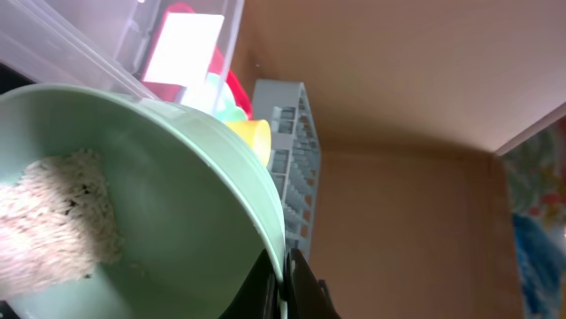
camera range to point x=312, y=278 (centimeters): 7.0
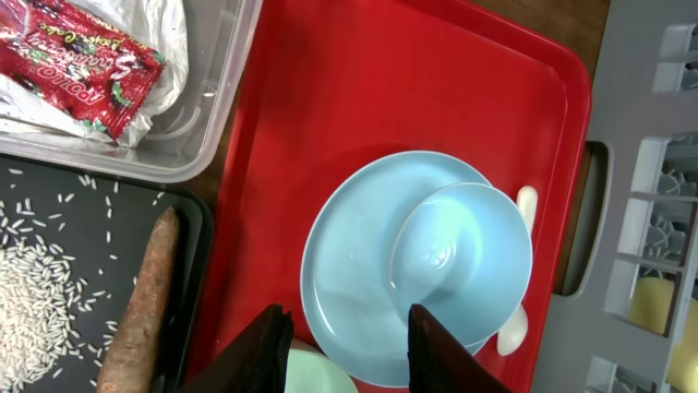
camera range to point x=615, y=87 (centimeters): 31.3
